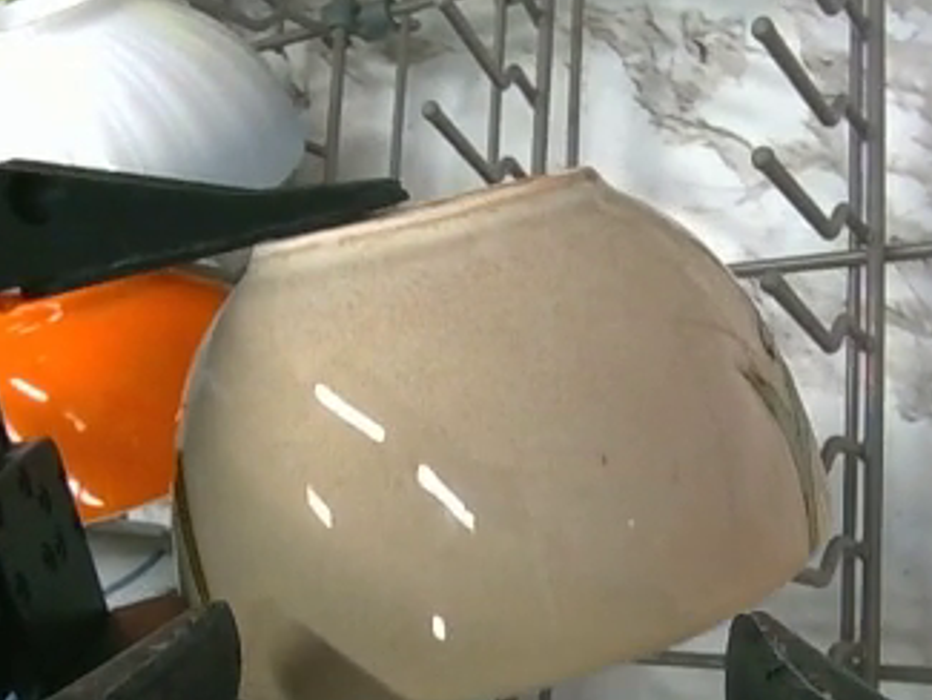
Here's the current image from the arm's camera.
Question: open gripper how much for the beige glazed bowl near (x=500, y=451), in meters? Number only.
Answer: 0.070

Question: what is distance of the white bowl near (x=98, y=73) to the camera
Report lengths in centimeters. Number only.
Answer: 31.7

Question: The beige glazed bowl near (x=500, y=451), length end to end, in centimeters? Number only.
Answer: 9.9

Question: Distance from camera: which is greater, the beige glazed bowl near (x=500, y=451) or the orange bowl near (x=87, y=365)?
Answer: orange bowl

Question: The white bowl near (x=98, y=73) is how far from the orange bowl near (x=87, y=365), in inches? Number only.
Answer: 3.3

